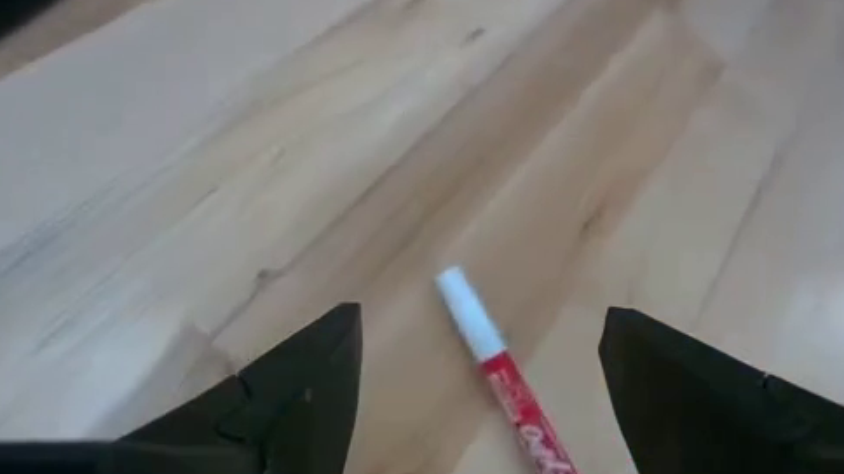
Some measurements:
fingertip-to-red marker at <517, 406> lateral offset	right 1.5 cm
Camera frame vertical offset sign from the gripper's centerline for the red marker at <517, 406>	down
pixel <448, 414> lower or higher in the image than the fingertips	lower
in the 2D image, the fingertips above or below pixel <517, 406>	above
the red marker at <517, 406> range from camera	17.4 cm
